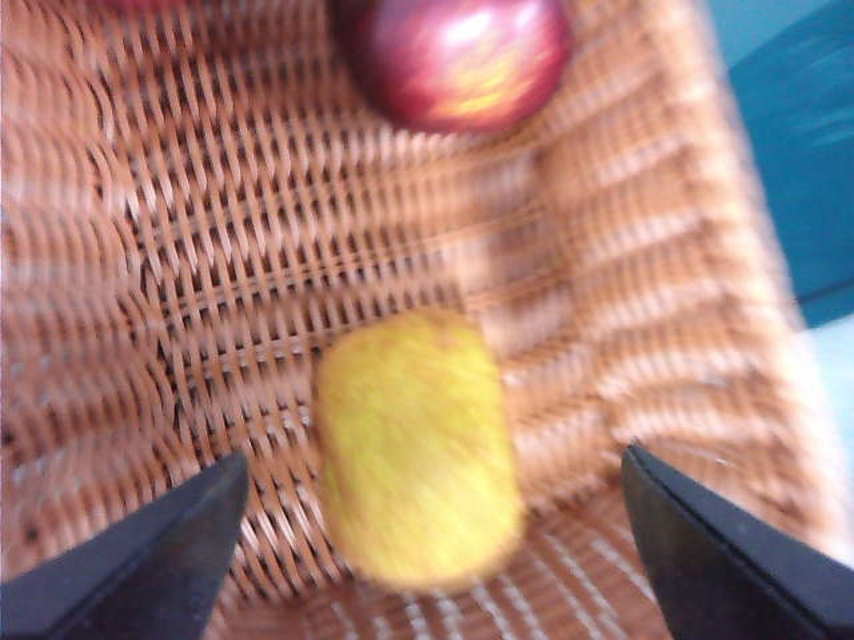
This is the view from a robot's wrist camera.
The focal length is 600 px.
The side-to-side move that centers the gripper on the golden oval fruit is 0.6 centimetres to the left.
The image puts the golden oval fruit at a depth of 14.1 centimetres.
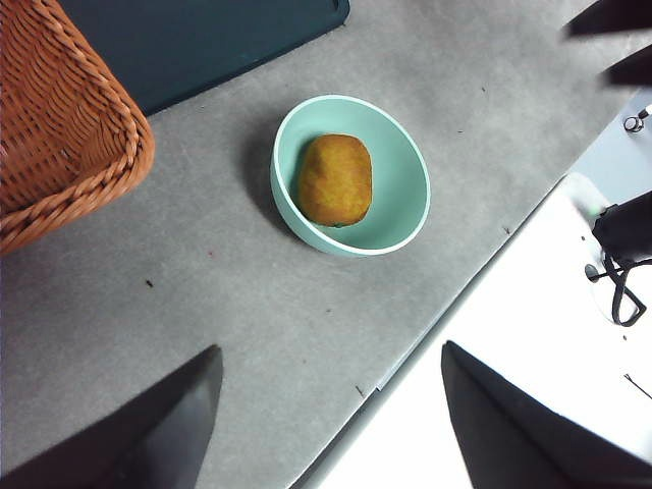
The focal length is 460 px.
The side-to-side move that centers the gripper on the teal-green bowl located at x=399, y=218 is 4.8 centimetres to the right.
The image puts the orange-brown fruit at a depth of 32.2 centimetres.
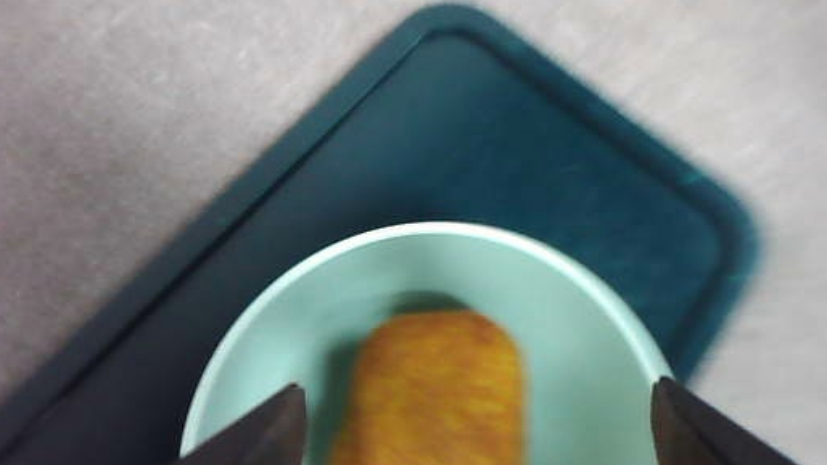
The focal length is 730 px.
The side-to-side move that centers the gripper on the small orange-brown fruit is 1.5 centimetres to the left.
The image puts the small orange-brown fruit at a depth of 18.9 centimetres.
